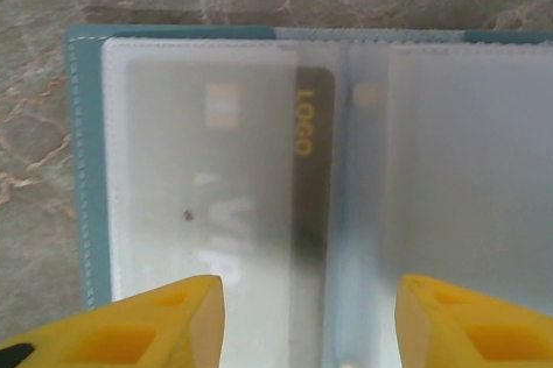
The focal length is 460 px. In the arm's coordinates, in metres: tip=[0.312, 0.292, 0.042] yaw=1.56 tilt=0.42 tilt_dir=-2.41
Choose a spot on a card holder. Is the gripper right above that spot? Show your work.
Card holder: at (379, 198)
Going straight down, the gripper lands at: (328, 262)
Offset right in the image ≈ 0.012 m
Offset up in the image ≈ 0.016 m
Image right, in the arm's axes = (cos(yaw), sin(yaw)) = (cos(1.56), sin(1.56)) = (0.011, 1.000)
Image up, in the arm's axes = (-sin(yaw), cos(yaw)) = (-1.000, 0.011)
Move = offset right × image right + offset up × image up = 0.012 × (0.011, 1.000) + 0.016 × (-1.000, 0.011) = (-0.016, 0.012) m
Target = tip + move = (0.312, 0.292) + (-0.016, 0.012) = (0.296, 0.304) m
Distance to move = √((-0.016)² + 0.012²) = 0.02000 m
Lined up (within 0.02 m)? 0.02000 ≥ 0.02, so no
